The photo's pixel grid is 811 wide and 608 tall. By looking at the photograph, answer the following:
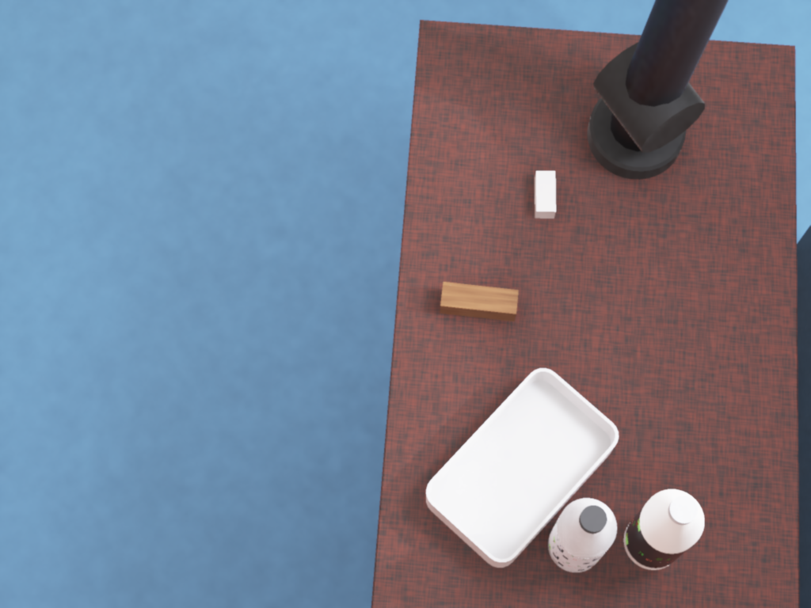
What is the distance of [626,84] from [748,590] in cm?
63.7

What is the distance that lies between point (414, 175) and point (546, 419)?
0.373 meters

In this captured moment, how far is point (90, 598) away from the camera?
8.405 ft

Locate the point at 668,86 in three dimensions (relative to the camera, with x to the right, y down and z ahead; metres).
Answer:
(0.314, -0.260, 1.765)

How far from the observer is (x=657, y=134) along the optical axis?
72.11 inches

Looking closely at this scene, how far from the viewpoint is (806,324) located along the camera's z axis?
8.601ft

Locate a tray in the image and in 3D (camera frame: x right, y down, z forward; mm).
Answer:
(521, 467), at (144, 203, 1832)

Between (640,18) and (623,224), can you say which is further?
(640,18)

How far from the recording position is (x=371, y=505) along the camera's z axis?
2.615 metres

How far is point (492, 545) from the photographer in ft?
5.909

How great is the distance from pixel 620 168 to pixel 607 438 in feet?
1.175

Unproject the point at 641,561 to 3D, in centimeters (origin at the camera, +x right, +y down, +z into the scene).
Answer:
(28.3, 30.9, 176.8)

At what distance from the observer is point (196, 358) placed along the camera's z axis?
2.700 m

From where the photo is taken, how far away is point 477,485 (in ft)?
5.985

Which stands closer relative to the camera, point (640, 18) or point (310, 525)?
point (310, 525)

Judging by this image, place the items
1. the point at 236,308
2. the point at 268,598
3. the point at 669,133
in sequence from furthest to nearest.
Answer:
the point at 236,308 → the point at 268,598 → the point at 669,133

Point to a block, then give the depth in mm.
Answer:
(545, 195), 1924 mm

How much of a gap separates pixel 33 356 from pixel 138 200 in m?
0.355

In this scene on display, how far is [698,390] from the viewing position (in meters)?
1.867
